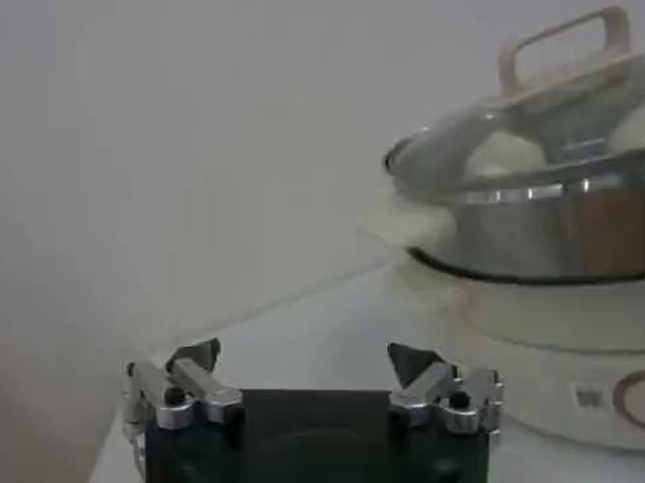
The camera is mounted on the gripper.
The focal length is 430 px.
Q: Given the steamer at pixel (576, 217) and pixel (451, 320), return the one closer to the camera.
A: Should be the steamer at pixel (576, 217).
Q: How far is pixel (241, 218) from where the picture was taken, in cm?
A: About 65.4 cm.
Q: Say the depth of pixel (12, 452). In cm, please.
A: Roughly 72.4 cm from the viewpoint.
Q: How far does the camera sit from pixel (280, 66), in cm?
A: Approximately 59.7 cm.
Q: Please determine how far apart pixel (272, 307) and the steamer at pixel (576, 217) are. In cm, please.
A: It comes to 50.8 cm.
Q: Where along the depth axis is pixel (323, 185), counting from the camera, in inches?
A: Pixel (323, 185) sits about 25.9 in away.
